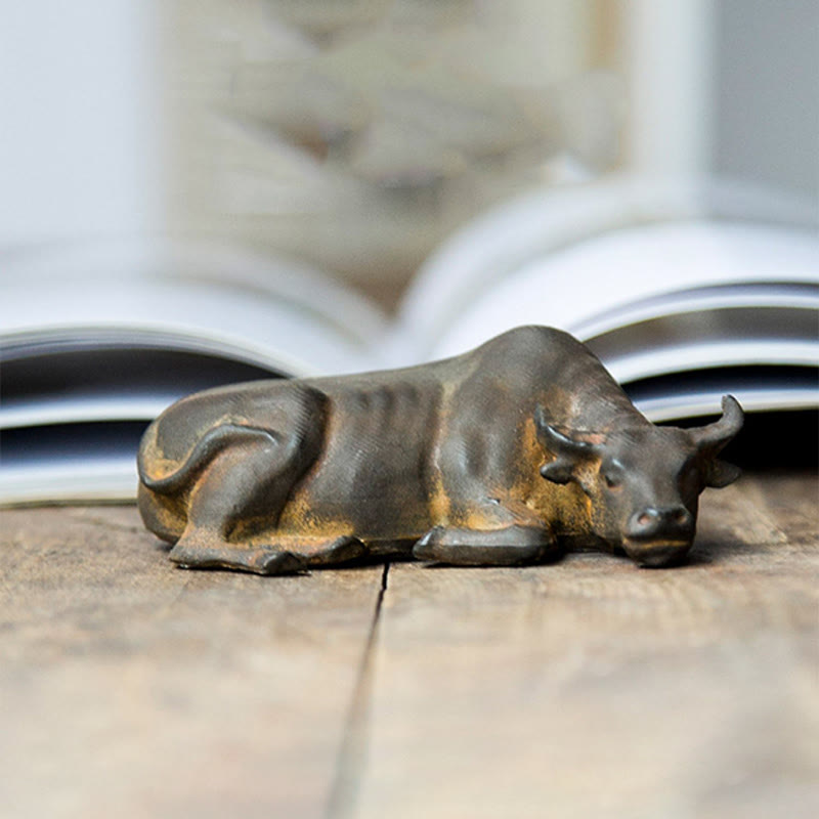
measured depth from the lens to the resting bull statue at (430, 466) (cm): 31.2
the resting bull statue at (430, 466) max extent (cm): 9.5
